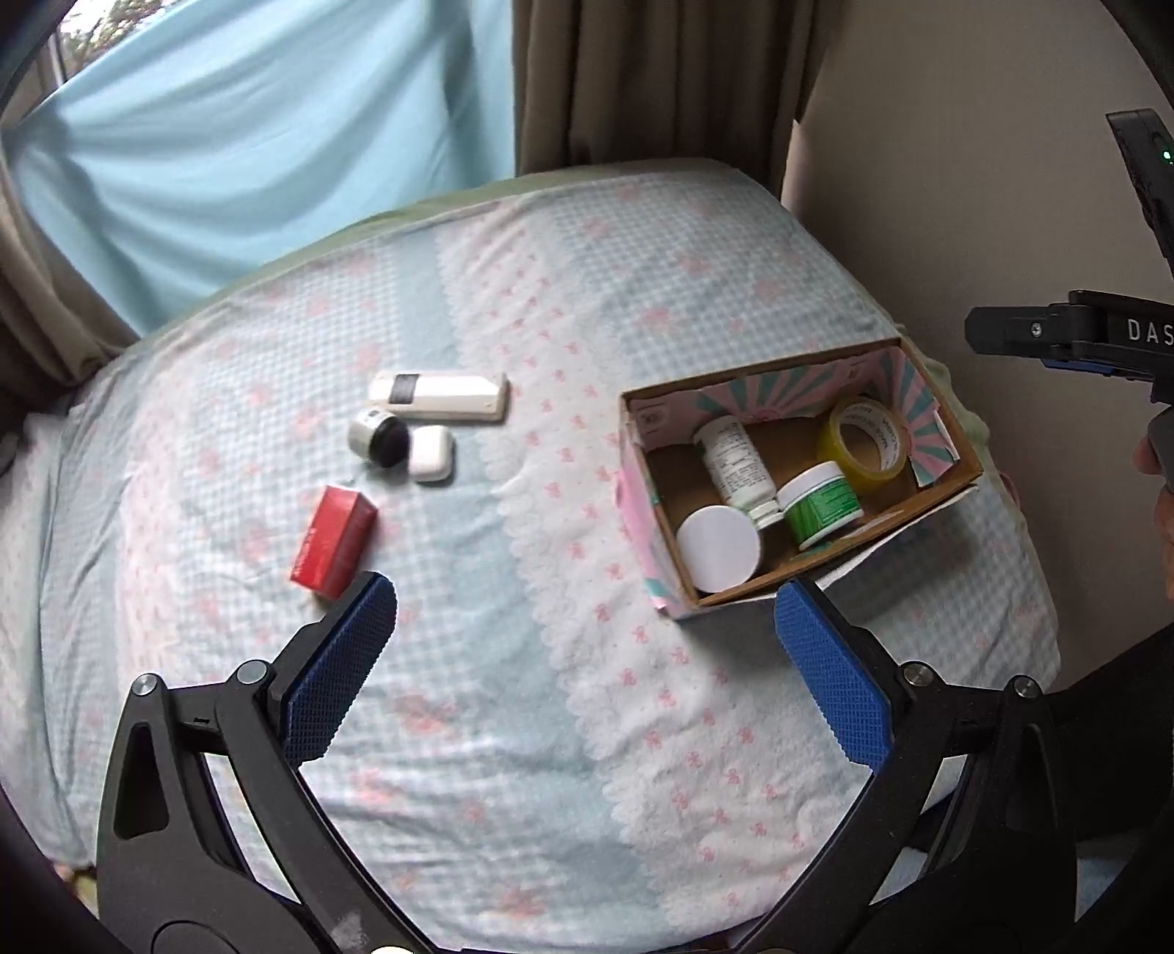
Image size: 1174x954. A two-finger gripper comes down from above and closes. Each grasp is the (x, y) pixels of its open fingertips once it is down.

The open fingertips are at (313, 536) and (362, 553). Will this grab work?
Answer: Yes

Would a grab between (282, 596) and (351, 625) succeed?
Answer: No

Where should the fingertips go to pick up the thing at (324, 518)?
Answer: [[310, 517], [379, 539]]

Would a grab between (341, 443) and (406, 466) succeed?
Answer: Yes

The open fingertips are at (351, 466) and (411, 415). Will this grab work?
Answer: Yes

